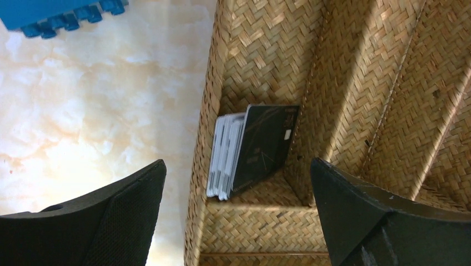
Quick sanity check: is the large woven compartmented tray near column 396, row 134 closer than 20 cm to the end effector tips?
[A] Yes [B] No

[A]

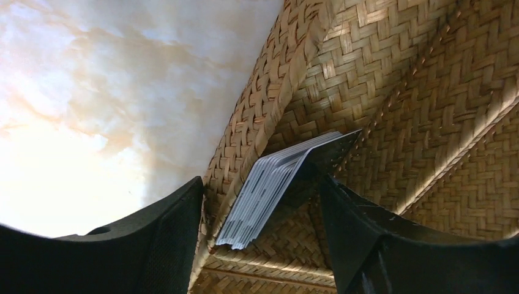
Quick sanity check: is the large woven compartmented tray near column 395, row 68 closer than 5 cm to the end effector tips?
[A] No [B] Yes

[A]

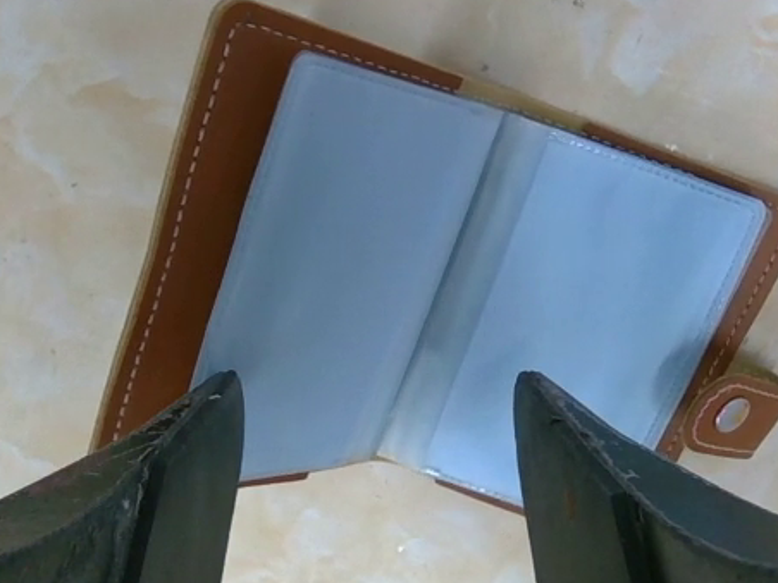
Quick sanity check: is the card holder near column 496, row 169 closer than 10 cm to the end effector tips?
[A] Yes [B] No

[A]

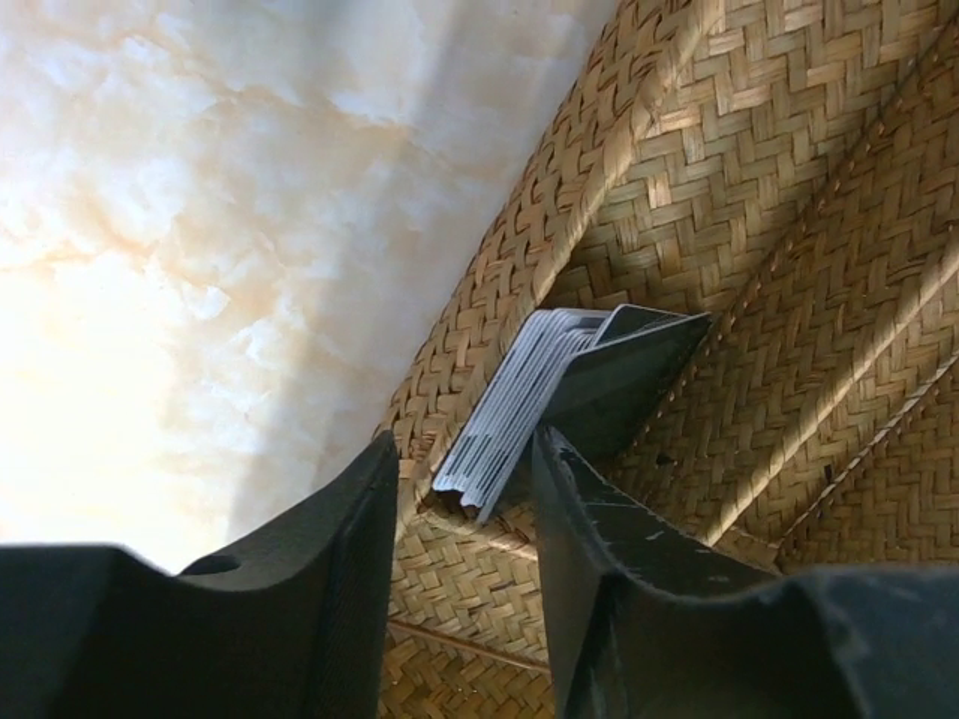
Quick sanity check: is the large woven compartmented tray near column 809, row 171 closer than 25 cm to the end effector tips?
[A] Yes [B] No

[A]

